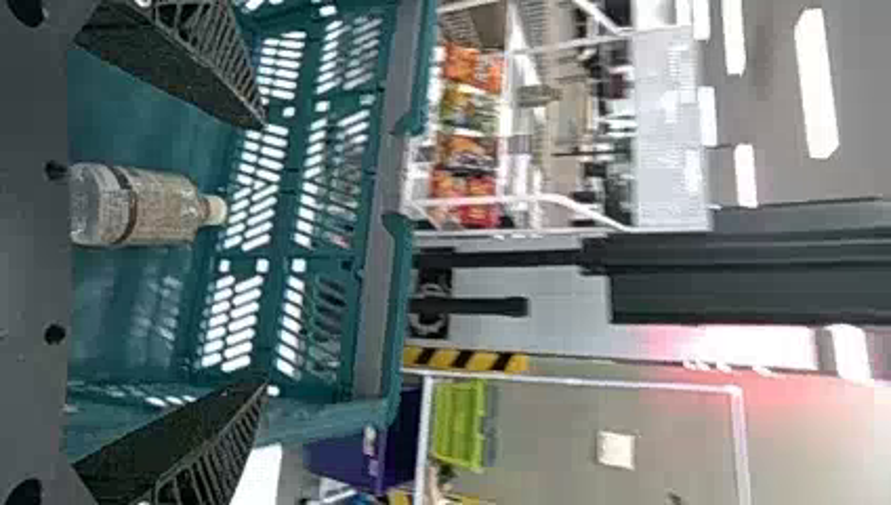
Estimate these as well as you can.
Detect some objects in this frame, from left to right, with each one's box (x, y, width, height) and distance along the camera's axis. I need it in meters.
1. teal plastic crate: [65, 0, 370, 457], 0.432 m
2. clear plastic bottle: [69, 162, 158, 84], 0.348 m
3. lime green basket: [431, 381, 61, 92], 1.781 m

